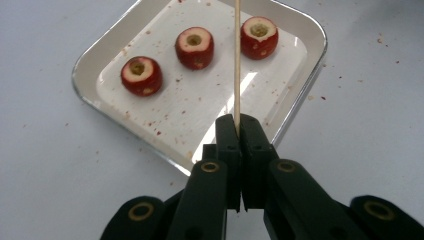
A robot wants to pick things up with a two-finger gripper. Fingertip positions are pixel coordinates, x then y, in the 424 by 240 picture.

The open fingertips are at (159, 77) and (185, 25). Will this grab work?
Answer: No

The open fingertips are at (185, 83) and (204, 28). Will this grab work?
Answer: Yes

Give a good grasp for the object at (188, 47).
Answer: [[163, 59], [227, 49]]

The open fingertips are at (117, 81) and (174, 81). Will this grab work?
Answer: Yes

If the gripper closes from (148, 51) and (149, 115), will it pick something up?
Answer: Yes

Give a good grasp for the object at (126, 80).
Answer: [[126, 55], [165, 111]]

